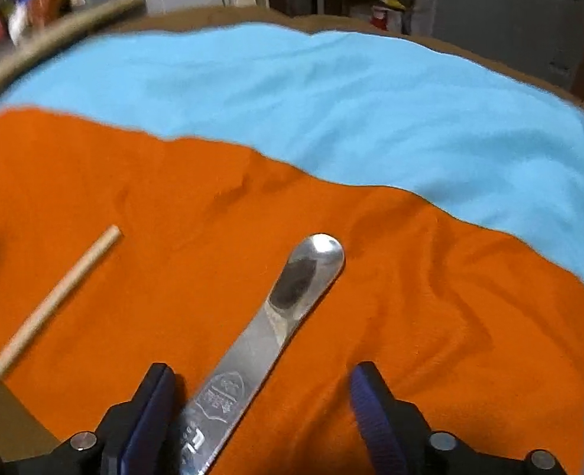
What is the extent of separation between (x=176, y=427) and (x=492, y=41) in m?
1.071

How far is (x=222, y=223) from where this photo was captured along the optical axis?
0.152 meters

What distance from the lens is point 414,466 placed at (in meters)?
0.066

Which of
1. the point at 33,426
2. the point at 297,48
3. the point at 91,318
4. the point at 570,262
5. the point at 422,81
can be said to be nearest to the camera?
the point at 33,426

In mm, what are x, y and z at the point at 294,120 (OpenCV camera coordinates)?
(2, -64, 192)

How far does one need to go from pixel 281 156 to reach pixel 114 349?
11.8cm

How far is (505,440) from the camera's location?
0.311 ft

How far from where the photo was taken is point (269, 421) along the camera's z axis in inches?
4.05

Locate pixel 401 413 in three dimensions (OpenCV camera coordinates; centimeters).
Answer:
(3.0, 4.5, 8.4)

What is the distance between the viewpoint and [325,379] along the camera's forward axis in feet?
0.372

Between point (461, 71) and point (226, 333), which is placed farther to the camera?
point (461, 71)

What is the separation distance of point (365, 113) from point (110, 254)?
14.9 cm

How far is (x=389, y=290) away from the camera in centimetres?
13.5

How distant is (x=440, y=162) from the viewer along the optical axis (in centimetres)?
17.1

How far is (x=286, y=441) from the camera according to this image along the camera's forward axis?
9.9 centimetres

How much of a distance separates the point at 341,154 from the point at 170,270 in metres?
0.099

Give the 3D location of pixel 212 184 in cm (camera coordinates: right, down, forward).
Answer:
(-3.7, -2.5, 16.7)

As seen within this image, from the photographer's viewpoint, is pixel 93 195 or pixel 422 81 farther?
pixel 422 81

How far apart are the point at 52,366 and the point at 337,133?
17.1 centimetres

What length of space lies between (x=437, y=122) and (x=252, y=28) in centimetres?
17.4

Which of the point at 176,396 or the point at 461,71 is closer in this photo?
the point at 176,396

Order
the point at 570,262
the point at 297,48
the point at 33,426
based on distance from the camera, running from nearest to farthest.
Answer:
1. the point at 33,426
2. the point at 570,262
3. the point at 297,48

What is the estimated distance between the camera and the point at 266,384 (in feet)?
0.365
